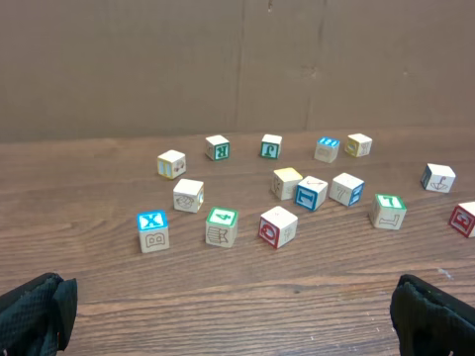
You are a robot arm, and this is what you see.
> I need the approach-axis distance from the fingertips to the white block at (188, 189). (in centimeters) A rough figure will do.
About 28 centimeters
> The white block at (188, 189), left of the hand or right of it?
Left
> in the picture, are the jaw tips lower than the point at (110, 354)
No
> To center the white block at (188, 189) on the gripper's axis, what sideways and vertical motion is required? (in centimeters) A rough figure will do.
4 centimeters left; 12 centimeters down
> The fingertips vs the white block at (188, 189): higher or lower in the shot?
Lower
